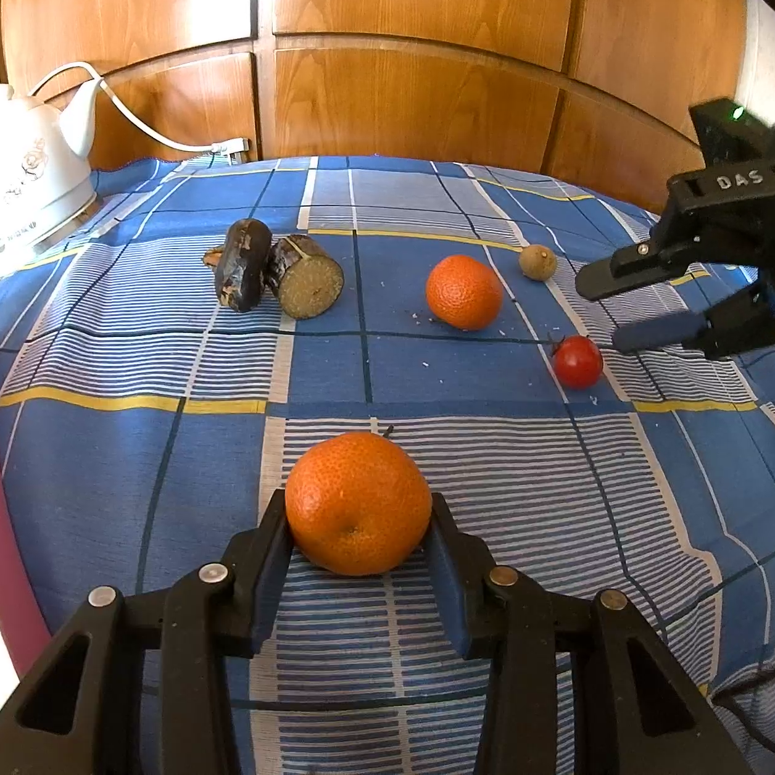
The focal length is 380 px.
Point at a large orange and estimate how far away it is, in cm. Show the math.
Position in the image: (357, 495)
Edge pixels: (291, 529), (425, 480)
Size in pixels = √((425 − 291)² + (529 − 480)²) = 143 px
Actual size ≈ 3.8 cm
Distance = focal length × actual size / size in pixels = 380 × 3.8 / 143 = 10.1 cm
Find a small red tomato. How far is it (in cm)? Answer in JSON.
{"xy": [576, 358], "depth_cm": 15.4}
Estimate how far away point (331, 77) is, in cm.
31.9
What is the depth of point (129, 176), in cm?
35.6
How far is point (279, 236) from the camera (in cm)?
24.0
